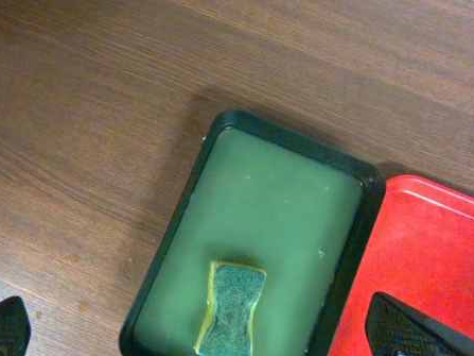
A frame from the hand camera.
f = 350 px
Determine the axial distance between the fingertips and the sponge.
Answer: 160 mm.
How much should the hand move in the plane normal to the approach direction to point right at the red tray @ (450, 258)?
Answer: 273 mm to the right, 157 mm down.
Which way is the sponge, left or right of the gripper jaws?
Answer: Right.
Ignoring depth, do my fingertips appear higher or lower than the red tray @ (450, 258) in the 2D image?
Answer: Lower.
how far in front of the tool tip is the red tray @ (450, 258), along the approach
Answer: 232 mm.
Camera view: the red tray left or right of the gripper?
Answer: Right.
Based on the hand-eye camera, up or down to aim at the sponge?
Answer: Down.
